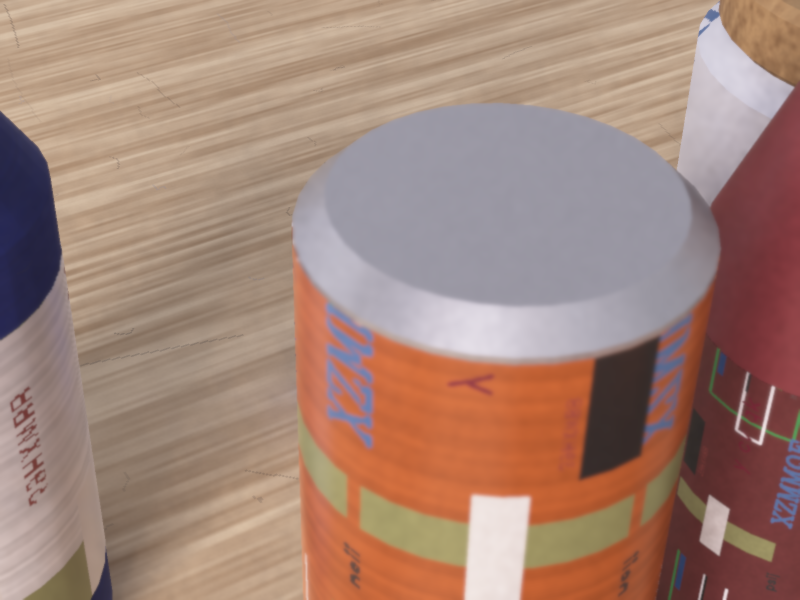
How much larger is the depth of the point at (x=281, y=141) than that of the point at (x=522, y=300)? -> 11.1 inches.
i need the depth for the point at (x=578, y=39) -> 19.7 inches.
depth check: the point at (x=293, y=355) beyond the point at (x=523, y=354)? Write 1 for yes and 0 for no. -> 1
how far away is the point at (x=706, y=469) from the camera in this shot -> 9.6 inches.
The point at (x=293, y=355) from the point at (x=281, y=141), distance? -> 4.0 inches.
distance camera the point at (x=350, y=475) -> 7.2 inches.
